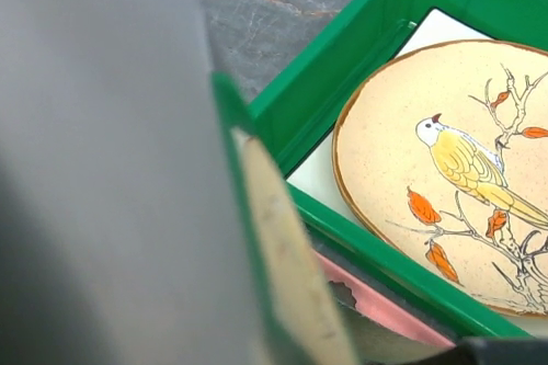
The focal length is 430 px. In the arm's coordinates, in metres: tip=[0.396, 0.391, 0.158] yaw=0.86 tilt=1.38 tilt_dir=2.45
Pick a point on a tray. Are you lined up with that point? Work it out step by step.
Tray: pixel (509, 7)
Going straight down, the gripper lands at: (243, 339)
Gap right in the picture ≈ 0.205 m
Gap up in the picture ≈ 0.226 m
Picture right, in the arm's axes = (cos(yaw), sin(yaw)) = (cos(0.86), sin(0.86)) = (0.652, 0.758)
Picture up, in the arm's axes = (-sin(yaw), cos(yaw)) = (-0.758, 0.652)
Move = gap right × picture right + gap up × picture up = 0.205 × (0.652, 0.758) + 0.226 × (-0.758, 0.652) = (-0.038, 0.303) m
Goal = tip + move = (0.396, 0.391) + (-0.038, 0.303) = (0.358, 0.694) m
Length of the move = √((-0.038)² + 0.303²) = 0.305 m
Lined up (within 0.02 m)? 0.305 ≥ 0.02, so no
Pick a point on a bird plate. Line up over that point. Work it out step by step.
Bird plate: pixel (455, 144)
Going straight down, the gripper lands at: (243, 339)
Gap right in the picture ≈ 0.150 m
Gap up in the picture ≈ 0.124 m
Picture right, in the arm's axes = (cos(yaw), sin(yaw)) = (cos(0.86), sin(0.86)) = (0.652, 0.758)
Picture up, in the arm's axes = (-sin(yaw), cos(yaw)) = (-0.758, 0.652)
Move = gap right × picture right + gap up × picture up = 0.150 × (0.652, 0.758) + 0.124 × (-0.758, 0.652) = (0.004, 0.195) m
Goal = tip + move = (0.396, 0.391) + (0.004, 0.195) = (0.400, 0.586) m
Length of the move = √(0.004² + 0.195²) = 0.195 m
Lined up before moving (within 0.02 m)? 0.195 ≥ 0.02, so no
